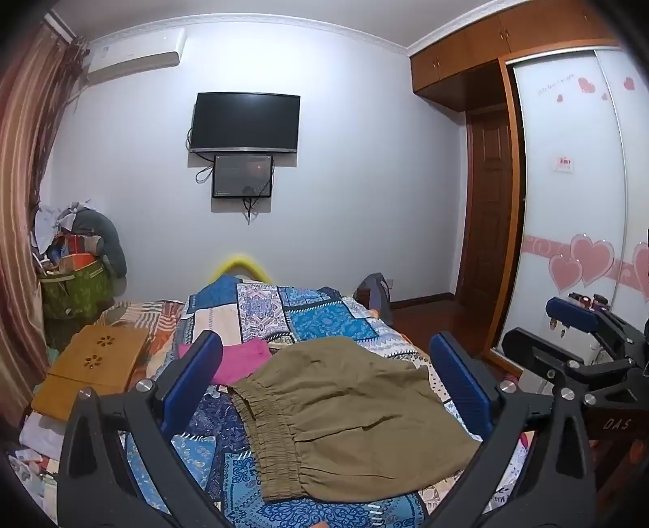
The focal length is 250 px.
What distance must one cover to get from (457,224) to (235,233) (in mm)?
2113

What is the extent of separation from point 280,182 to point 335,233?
0.551 meters

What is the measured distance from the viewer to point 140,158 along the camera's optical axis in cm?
124.5

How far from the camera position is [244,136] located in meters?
1.406

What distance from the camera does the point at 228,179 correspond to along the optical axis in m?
1.443

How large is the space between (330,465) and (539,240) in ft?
4.792

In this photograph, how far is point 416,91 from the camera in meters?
1.761

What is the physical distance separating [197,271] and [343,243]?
1.102 metres

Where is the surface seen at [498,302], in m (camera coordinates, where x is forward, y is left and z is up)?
(1.261, -1.067, -0.251)

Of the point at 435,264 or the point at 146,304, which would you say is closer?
the point at 146,304

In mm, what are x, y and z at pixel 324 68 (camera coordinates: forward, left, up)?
(1513, 9, 1506)

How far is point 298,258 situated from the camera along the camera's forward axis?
1803 millimetres

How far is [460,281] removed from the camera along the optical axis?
231.8cm

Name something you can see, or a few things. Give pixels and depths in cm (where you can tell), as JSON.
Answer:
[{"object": "wooden lap table", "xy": [93, 366]}, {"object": "wardrobe", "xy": [576, 203]}, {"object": "patchwork bedspread", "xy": [321, 321], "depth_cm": 80.7}, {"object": "pink garment", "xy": [241, 360], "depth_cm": 62.4}]

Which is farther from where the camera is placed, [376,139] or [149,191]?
[376,139]

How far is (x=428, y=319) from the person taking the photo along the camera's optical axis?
2.038m

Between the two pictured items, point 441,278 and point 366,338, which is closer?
point 366,338

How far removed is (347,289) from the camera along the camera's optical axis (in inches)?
79.11
